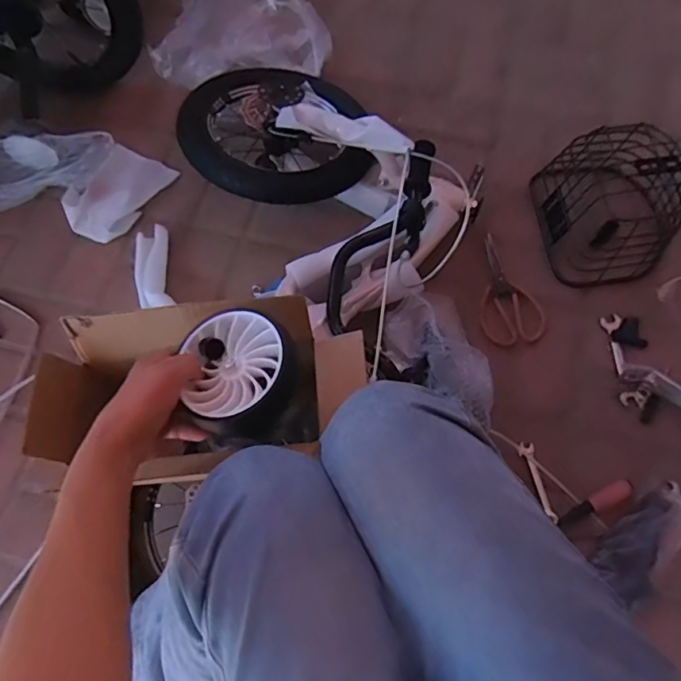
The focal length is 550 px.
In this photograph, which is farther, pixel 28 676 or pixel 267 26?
pixel 267 26

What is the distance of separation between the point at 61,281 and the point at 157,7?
0.530 metres

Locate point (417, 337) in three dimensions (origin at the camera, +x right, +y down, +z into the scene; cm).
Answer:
(11.8, -0.4, 83.5)

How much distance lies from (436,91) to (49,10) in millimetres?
708

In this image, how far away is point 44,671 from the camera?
264 millimetres

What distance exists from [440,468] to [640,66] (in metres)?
1.145

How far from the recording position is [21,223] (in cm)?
98.2

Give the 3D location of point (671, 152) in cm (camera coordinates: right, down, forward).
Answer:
(52.5, -29.7, 86.4)

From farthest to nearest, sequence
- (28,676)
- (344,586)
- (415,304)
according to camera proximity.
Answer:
(415,304) → (344,586) → (28,676)

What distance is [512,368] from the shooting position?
89.1 centimetres

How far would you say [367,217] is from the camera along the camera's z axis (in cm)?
97.0

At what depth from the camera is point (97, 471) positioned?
1.189 ft

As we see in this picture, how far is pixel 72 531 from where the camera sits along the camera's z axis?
0.322 metres

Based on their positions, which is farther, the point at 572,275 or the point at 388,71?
the point at 388,71

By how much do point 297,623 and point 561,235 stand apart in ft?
2.559

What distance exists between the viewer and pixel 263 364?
1.516ft

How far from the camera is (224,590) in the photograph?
36.7 centimetres

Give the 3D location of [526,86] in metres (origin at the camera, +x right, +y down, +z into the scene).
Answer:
(0.358, -0.488, 1.051)

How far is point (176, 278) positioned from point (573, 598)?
29.87 inches

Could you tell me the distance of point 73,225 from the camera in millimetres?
952

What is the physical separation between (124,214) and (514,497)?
32.83 inches

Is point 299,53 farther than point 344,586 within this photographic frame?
Yes

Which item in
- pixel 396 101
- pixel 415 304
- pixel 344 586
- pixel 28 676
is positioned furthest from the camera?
pixel 396 101
